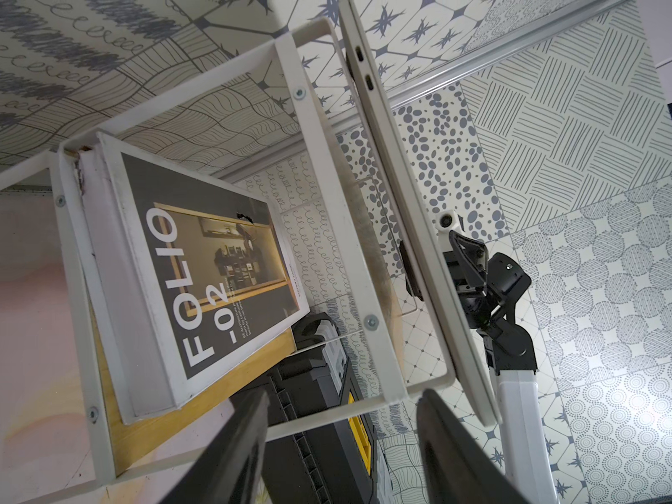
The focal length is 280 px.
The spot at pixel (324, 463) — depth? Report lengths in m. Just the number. 0.490
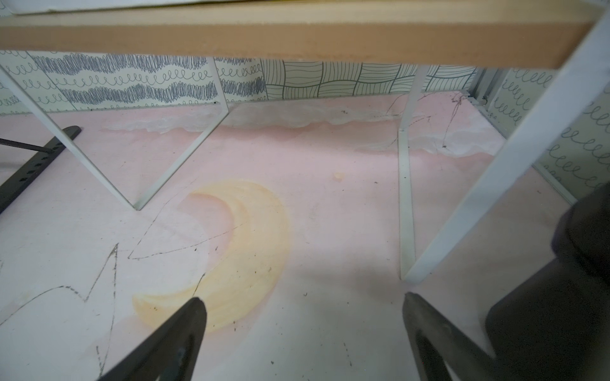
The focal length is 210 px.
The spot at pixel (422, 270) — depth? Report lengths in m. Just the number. 0.151
